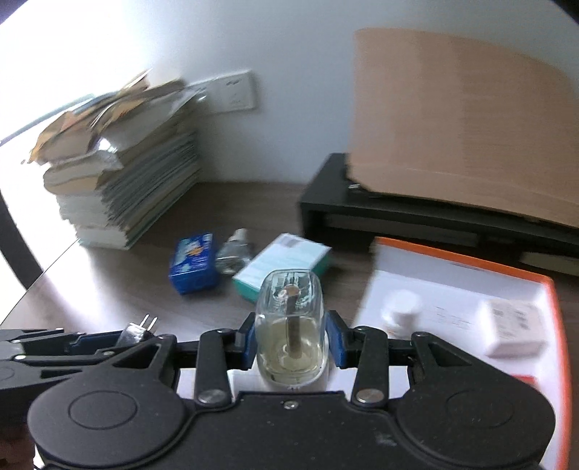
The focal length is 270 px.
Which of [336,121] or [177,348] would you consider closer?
[177,348]

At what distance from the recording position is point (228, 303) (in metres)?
0.33

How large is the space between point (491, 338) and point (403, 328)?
0.10 m

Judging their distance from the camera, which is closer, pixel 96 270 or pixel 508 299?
pixel 508 299

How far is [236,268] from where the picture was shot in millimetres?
356

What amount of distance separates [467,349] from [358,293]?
0.478 ft

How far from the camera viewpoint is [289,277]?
0.14 meters

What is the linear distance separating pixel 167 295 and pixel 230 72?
457 mm

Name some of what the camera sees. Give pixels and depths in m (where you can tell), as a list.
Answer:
- tray [452, 289]: 0.288 m
- small white bottle [402, 311]: 0.213 m
- white box [514, 325]: 0.203 m
- clear liquid plug-in repellent bottle [290, 325]

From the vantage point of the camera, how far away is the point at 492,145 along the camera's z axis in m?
0.27

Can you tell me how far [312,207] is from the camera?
34.1cm

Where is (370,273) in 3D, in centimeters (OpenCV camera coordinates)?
(10.1, 2.5, 33.7)

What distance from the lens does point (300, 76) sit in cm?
43.1

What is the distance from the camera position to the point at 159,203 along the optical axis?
0.52 metres

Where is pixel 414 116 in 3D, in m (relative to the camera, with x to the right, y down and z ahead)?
(0.166, -0.185, 0.305)

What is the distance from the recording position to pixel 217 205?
1.759ft

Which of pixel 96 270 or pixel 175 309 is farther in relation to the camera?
pixel 96 270

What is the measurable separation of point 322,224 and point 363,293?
5.30 inches
